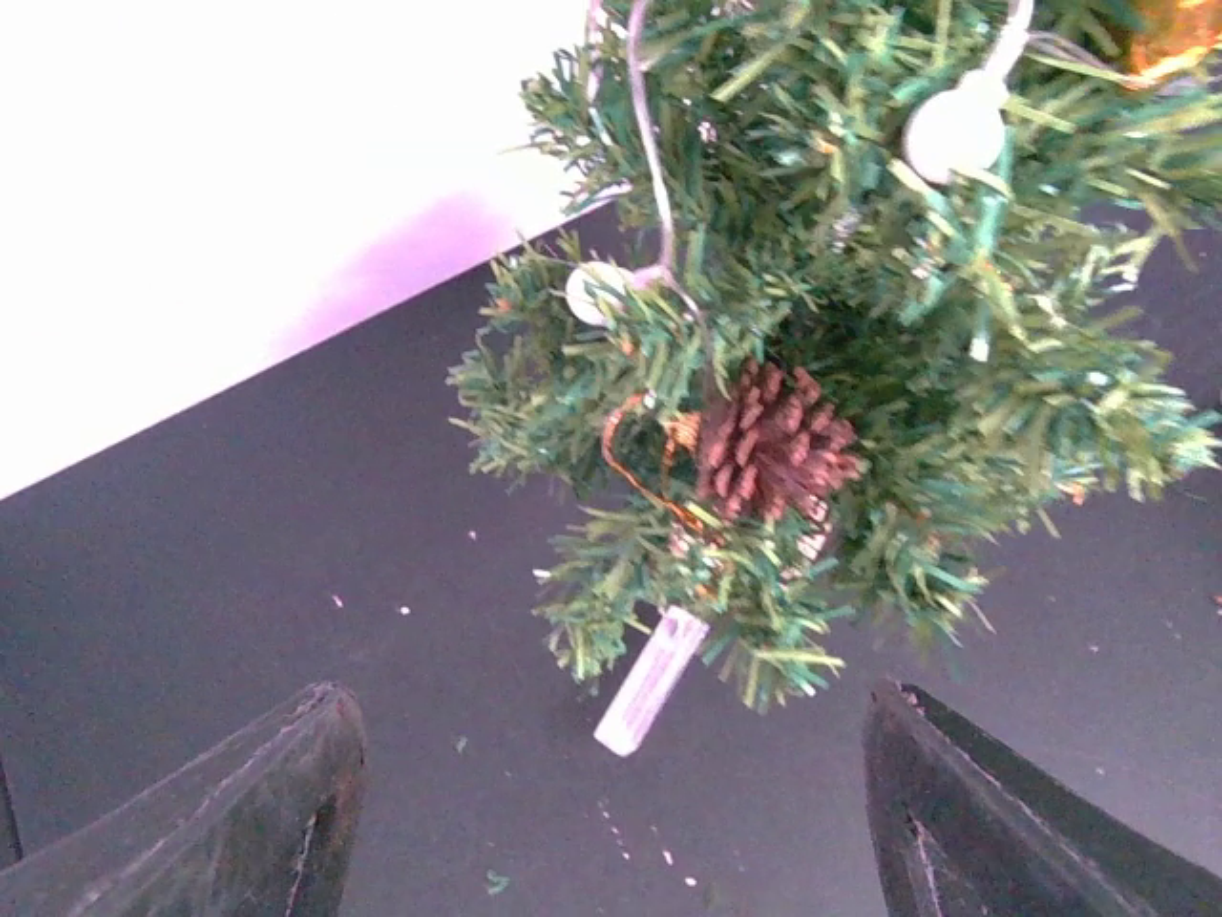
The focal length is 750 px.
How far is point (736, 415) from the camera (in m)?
0.189
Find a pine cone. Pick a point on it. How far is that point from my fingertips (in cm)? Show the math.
Where the fingertips would meet: pixel (618, 722), depth ≈ 9.6 cm
Pine cone: pixel (774, 444), depth ≈ 18.9 cm
Forward = object depth - fingertip depth = 18.9 - 9.6 = 9.3 cm
Right of the fingertips ≈ 4.0 cm
Down from the fingertips ≈ -3.8 cm
Straight-line distance = √(forward² + right² + down²) = √(9.3² + 4.0² + (-3.8)²) = 10.8 cm
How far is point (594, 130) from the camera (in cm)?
17.8
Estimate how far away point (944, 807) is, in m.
0.073
